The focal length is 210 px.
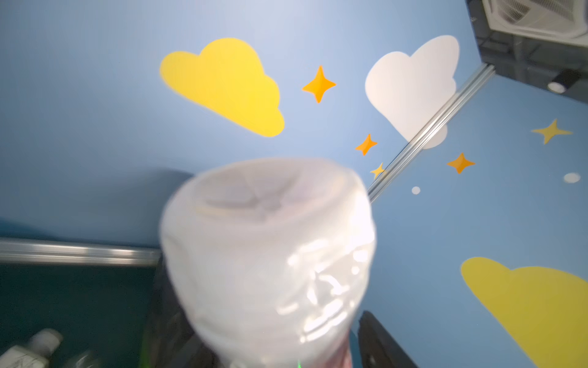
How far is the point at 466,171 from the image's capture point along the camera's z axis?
1.997 feet

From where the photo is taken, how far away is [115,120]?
1.173 ft

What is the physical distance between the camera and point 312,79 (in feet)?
1.42

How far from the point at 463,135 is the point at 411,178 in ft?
0.59

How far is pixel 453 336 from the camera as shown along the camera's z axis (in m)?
0.57

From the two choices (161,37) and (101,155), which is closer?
(161,37)

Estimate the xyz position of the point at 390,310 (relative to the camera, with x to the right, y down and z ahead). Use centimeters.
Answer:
(33.6, 34.2, 68.8)

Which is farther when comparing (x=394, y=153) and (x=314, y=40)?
(x=394, y=153)

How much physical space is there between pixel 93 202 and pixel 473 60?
3.283ft

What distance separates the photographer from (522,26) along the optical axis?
43.4cm

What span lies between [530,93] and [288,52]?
0.66m

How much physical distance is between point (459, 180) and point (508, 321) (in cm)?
35.2

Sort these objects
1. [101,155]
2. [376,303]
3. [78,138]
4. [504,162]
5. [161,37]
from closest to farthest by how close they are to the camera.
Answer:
[161,37] < [78,138] < [101,155] < [504,162] < [376,303]

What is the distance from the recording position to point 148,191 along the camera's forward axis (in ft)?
1.55

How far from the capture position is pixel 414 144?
692 millimetres

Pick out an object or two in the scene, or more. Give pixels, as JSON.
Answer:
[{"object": "red label", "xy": [339, 358]}]

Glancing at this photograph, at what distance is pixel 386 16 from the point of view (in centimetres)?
40.9

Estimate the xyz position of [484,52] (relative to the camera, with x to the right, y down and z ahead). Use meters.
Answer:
(0.533, -0.379, 0.565)
